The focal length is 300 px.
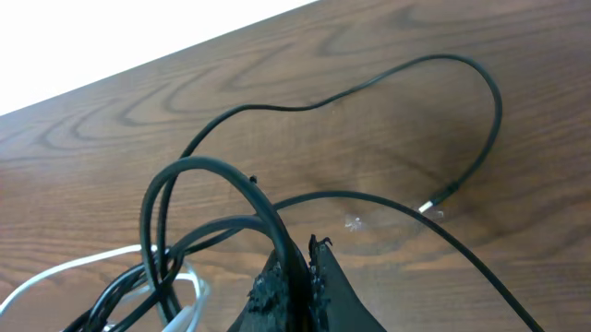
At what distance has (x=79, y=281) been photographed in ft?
1.21

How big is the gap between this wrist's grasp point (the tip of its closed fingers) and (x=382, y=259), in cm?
17.9

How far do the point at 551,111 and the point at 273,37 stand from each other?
0.32 meters

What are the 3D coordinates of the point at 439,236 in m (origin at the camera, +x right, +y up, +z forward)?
(0.119, -0.059, 0.242)

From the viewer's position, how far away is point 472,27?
0.991 feet

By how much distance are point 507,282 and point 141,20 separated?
522 mm

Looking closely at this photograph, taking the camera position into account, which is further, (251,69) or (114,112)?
(114,112)

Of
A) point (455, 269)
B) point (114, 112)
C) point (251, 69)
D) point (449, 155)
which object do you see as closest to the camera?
point (455, 269)

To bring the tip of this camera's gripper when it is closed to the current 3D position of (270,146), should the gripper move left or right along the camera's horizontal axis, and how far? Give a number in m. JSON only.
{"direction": "left", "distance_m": 0.025}

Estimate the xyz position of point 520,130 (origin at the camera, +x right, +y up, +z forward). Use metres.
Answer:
(0.191, 0.028, 0.249)

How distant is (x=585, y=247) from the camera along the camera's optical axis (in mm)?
206

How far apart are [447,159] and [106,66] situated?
54.8 centimetres

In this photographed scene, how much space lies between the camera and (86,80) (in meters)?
0.55

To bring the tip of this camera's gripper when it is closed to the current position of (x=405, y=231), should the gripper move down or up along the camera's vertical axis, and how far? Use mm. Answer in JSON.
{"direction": "down", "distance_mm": 22}

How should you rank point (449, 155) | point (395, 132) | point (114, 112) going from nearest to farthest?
point (449, 155) → point (395, 132) → point (114, 112)

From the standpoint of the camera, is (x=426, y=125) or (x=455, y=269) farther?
(x=426, y=125)

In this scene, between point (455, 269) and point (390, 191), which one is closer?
point (455, 269)

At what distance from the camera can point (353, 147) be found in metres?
0.30

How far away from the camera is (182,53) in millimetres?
472

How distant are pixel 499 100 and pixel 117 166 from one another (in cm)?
46.8

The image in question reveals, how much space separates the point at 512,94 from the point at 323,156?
17.8cm

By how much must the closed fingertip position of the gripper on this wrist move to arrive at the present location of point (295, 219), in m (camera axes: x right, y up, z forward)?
(0.002, -0.020, 0.199)

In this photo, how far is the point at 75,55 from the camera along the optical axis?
0.49 m

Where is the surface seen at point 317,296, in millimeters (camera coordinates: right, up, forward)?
(5, -30, 67)

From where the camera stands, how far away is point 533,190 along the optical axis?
0.23 metres

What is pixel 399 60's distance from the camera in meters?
0.32

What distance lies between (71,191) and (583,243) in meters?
0.58
